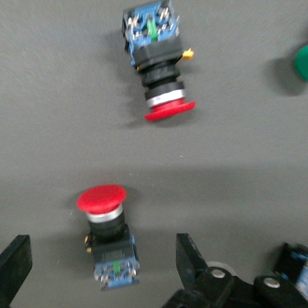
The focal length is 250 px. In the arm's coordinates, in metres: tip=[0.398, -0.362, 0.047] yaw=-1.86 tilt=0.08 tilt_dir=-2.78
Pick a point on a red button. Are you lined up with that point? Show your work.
Red button: pixel (105, 225)
Where the gripper would land: (105, 232)
Error right in the picture ≈ 0.001 m
Error up in the picture ≈ 0.007 m
Picture right, in the arm's axes = (cos(yaw), sin(yaw)) = (cos(-1.86), sin(-1.86)) = (-0.285, -0.958)
Picture up, in the arm's axes = (-sin(yaw), cos(yaw)) = (0.958, -0.285)
Move = error right * picture right + error up * picture up = 0.001 * (-0.285, -0.958) + 0.007 * (0.958, -0.285) = (0.006, -0.003) m
Goal = tip + move = (0.398, -0.362) + (0.006, -0.003) = (0.404, -0.365) m
Distance to move = sqrt(0.006^2 + (-0.003)^2) = 0.007 m
Lined up (within 0.02 m)? 0.007 < 0.02, so yes
